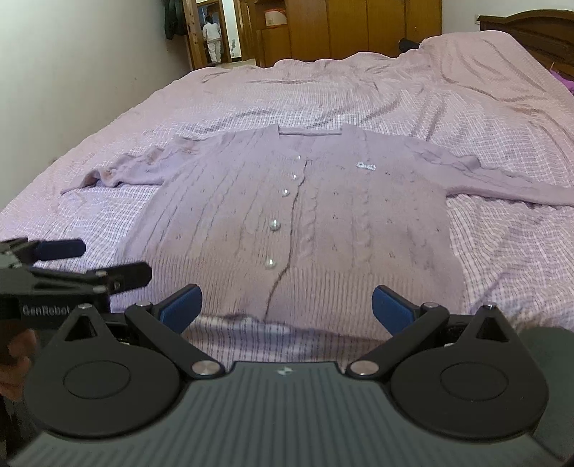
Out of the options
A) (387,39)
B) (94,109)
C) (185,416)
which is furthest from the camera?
(387,39)

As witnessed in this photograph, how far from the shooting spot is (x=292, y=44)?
2.47 meters

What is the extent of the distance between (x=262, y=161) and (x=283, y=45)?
9.371 feet

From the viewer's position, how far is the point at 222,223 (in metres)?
0.36

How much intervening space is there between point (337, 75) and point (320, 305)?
1.15m

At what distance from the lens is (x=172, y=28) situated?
2312 mm

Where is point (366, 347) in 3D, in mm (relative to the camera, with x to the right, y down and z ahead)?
(80, 118, 241)

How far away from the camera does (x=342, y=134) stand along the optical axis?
21.81 inches

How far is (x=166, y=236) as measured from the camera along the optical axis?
346 millimetres

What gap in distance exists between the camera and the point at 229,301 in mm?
274

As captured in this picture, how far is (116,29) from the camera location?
66.04 inches

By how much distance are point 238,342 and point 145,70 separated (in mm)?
3124

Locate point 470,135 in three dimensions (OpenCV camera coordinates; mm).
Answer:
(455, -230, 517)

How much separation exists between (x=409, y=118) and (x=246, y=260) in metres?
0.57

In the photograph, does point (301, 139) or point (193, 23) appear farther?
point (193, 23)

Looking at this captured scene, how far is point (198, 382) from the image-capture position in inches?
2.02

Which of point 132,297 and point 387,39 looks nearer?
point 132,297

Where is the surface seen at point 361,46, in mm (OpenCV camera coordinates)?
(817, -1978, 2334)

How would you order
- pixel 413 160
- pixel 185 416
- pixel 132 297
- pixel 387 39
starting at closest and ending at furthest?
pixel 185 416 → pixel 132 297 → pixel 413 160 → pixel 387 39

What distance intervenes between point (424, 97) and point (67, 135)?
2.33 meters

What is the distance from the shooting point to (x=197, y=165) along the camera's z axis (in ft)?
1.63

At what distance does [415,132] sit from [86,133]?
2362 mm
